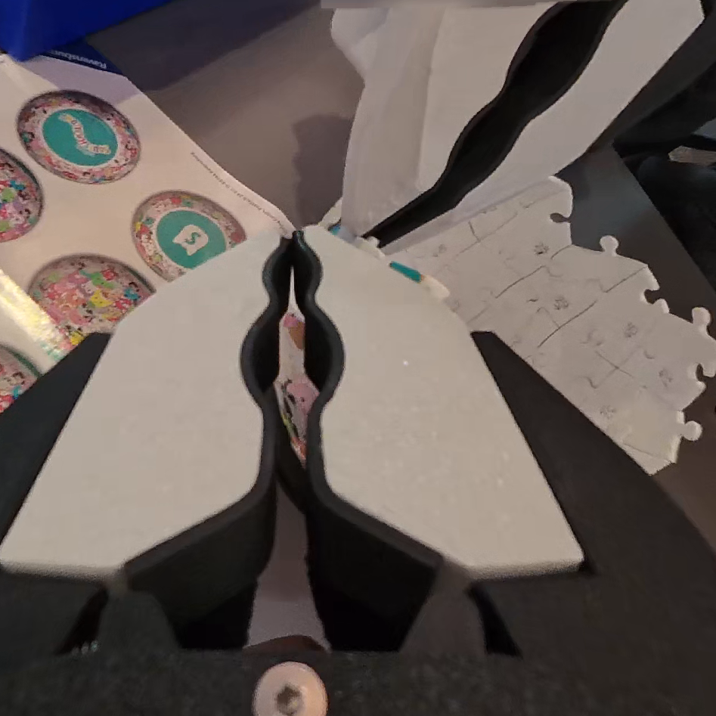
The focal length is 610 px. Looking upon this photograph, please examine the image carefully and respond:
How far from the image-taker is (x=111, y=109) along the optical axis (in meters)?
0.229

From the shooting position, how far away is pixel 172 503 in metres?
0.070

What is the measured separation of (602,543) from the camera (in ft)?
0.234

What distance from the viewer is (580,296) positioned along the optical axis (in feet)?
0.743

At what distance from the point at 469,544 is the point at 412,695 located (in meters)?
0.019

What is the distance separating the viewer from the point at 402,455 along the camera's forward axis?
0.078 metres

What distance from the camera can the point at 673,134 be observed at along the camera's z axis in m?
0.454

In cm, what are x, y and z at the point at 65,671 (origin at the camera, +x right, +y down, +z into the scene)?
(-2.5, 2.6, 5.3)

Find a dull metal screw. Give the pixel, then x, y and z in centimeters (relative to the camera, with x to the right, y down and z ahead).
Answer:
[289,706], at (-0.7, 2.9, 5.6)

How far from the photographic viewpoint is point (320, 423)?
0.264ft

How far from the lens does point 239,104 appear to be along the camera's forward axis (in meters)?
0.270

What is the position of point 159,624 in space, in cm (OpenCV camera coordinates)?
(-1.9, 2.4, 6.0)
